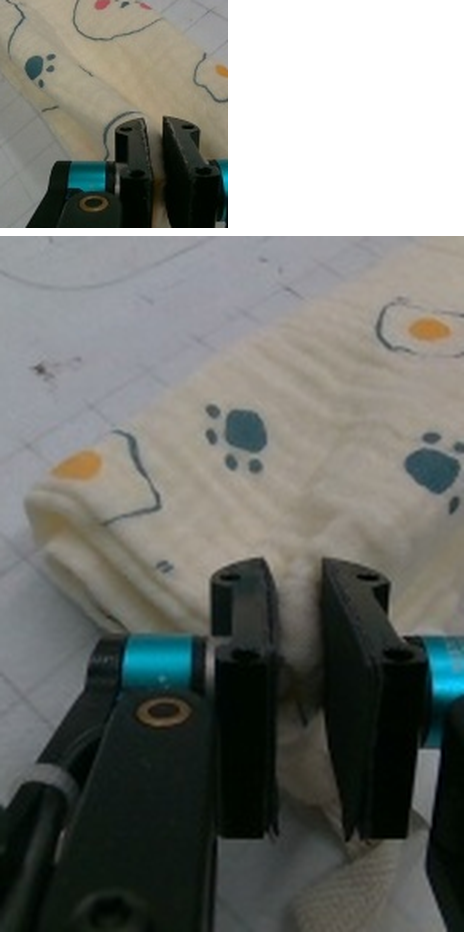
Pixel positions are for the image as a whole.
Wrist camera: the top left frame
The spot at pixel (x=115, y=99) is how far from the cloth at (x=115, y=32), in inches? roughly 2.2 inches
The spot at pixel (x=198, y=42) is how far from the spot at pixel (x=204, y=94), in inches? roughly 1.9 inches
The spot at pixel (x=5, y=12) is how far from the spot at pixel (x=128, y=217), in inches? roughly 5.8 inches
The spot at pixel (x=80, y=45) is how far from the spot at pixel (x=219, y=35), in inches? roughly 2.5 inches
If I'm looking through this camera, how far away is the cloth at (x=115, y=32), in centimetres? roughly 16.5 centimetres
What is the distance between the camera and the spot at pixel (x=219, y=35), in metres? roughly 0.156 metres
